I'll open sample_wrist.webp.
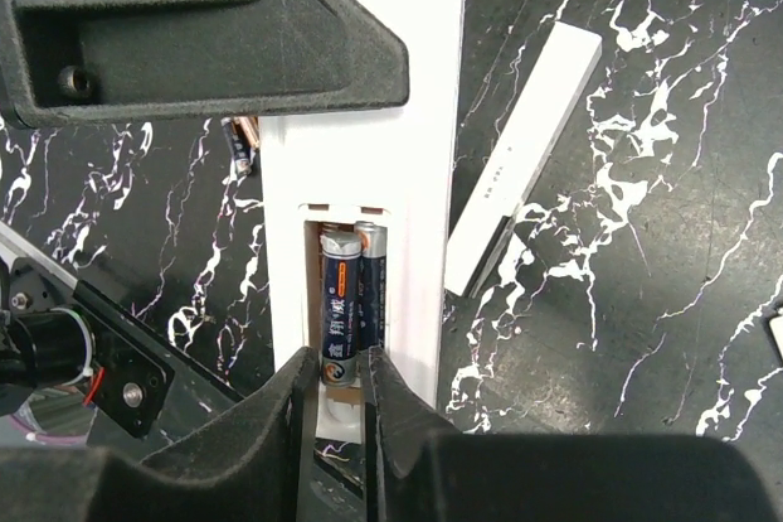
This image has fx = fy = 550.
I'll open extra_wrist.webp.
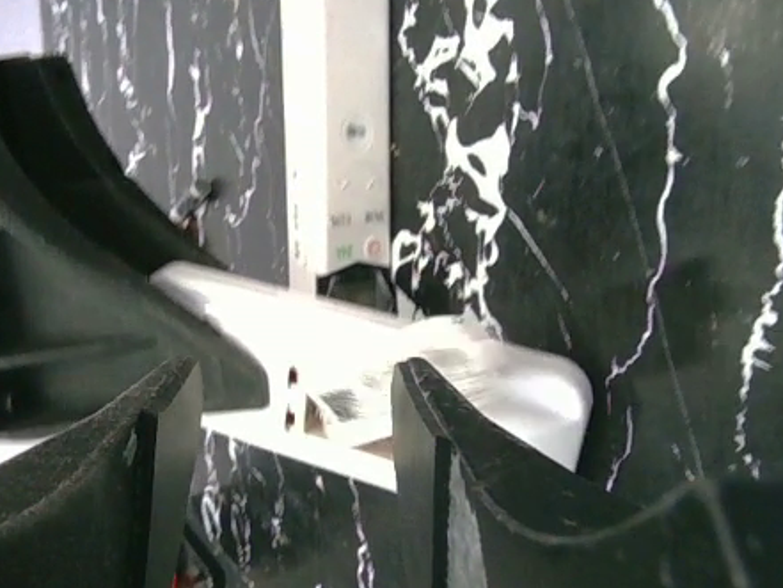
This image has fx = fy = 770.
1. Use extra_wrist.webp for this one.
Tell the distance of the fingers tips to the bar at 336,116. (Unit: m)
around 0.121 m
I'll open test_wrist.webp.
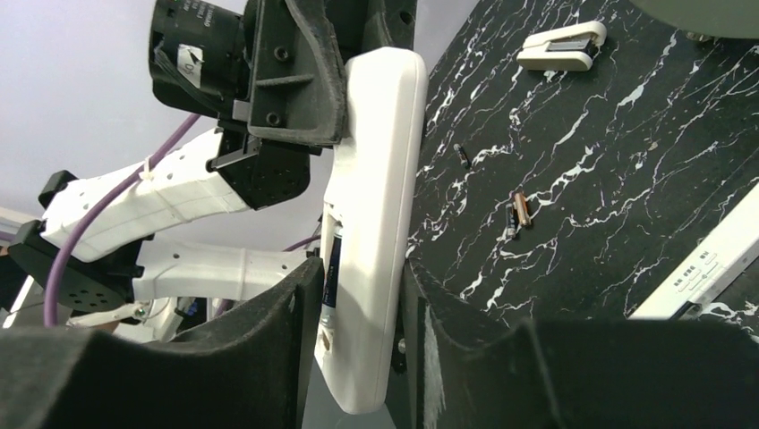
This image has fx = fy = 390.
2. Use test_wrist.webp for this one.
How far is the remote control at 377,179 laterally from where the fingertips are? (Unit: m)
right by 0.007 m
